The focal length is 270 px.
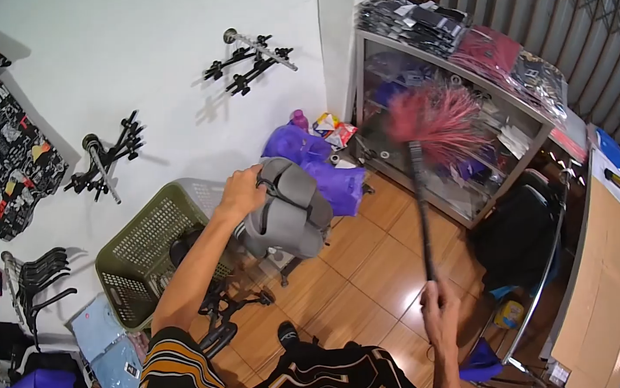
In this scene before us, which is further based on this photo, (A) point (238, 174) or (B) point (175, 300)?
(A) point (238, 174)

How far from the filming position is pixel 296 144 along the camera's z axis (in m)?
1.268

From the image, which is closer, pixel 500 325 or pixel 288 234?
pixel 288 234

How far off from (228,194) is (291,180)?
0.180m

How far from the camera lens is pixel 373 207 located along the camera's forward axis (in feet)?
5.870

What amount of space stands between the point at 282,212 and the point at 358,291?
1132mm

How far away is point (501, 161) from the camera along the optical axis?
3.974ft

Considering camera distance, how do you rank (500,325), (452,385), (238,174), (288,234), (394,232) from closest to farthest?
(452,385)
(238,174)
(288,234)
(500,325)
(394,232)

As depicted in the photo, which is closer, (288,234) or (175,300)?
(175,300)

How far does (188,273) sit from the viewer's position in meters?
0.403

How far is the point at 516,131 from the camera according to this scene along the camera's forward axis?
2.962ft

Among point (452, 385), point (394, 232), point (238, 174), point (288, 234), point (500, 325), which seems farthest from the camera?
point (394, 232)

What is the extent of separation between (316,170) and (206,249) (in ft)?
2.738

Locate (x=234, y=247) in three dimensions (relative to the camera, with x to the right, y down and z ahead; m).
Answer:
(-0.507, 0.360, 1.714)

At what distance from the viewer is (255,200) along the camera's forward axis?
0.517 meters

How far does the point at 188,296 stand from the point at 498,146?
151.1 centimetres

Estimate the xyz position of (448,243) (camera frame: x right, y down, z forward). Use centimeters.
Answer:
(91.7, 33.0, 158.4)

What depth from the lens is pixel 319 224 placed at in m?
0.711

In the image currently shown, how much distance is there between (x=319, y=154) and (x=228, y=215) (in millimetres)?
955

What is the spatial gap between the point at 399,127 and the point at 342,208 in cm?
83.7

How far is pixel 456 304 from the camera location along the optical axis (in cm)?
38.9

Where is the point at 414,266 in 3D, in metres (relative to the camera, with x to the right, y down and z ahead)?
(0.649, 0.449, 1.534)

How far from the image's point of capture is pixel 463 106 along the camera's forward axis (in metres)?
0.415
